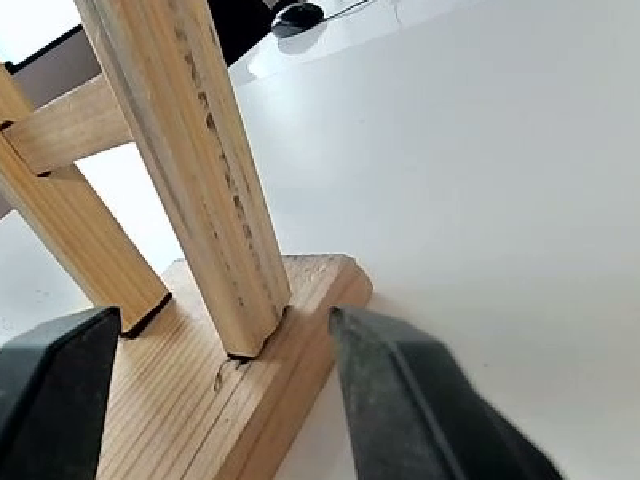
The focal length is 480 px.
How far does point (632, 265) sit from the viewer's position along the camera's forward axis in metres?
0.19

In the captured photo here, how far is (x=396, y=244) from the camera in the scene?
10.07 inches

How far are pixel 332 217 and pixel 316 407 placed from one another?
141mm

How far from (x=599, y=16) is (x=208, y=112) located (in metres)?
0.32

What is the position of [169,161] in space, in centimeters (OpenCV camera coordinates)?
(-4.7, -2.5, 14.9)

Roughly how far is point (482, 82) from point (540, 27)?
0.07 metres

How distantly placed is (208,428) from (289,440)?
3.2cm

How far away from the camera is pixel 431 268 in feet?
0.76

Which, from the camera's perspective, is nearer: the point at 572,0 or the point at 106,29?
the point at 106,29

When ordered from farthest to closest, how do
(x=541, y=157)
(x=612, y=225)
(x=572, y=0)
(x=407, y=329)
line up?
1. (x=572, y=0)
2. (x=541, y=157)
3. (x=612, y=225)
4. (x=407, y=329)

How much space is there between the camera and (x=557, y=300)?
0.19 metres

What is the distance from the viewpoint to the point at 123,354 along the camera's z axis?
238 millimetres

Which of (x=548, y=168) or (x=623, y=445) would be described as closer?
(x=623, y=445)

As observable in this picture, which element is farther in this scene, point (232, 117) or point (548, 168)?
point (548, 168)

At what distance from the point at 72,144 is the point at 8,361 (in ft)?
0.50

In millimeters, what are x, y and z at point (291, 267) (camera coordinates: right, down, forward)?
(-14, 13, 234)

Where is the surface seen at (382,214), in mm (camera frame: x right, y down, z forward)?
(34, -14, 286)

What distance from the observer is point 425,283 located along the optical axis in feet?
0.74

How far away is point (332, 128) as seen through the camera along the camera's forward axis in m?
0.43

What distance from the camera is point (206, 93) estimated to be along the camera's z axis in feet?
0.50

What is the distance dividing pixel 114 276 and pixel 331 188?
0.522ft

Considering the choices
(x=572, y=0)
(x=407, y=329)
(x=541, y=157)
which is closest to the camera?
(x=407, y=329)

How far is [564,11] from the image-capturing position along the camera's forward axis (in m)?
0.40
